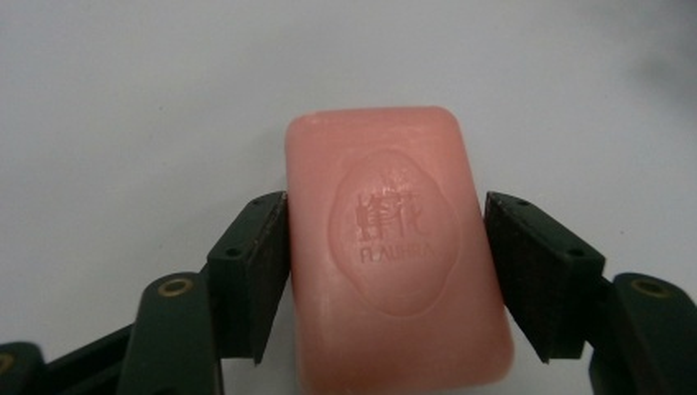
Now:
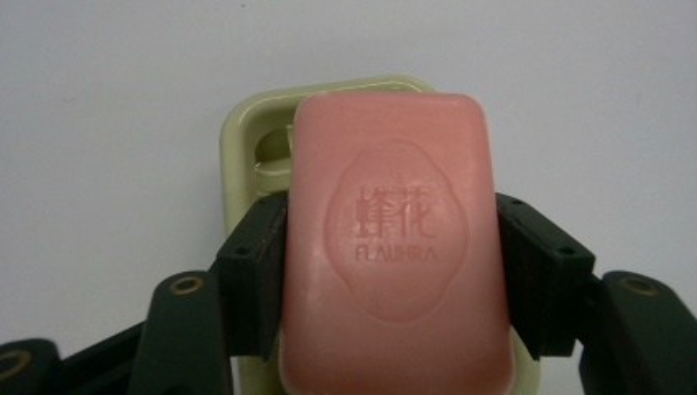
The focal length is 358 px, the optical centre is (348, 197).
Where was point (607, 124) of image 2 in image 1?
out of view
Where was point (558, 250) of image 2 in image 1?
on the gripper
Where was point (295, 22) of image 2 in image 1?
out of view
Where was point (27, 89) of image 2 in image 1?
out of view
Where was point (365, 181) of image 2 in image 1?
moved
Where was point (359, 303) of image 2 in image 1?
moved
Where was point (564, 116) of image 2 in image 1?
out of view
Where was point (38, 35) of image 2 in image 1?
out of view
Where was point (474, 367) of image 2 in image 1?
moved
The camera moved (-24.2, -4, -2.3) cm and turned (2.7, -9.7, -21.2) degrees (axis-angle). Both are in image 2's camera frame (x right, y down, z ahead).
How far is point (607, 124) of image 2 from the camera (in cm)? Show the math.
In image 1: out of view, so can't triangulate
Estimated depth: about 17.4 cm
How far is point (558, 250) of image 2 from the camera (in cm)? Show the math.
In image 1: it moves with the camera, so can't triangulate
Estimated depth: about 6.9 cm
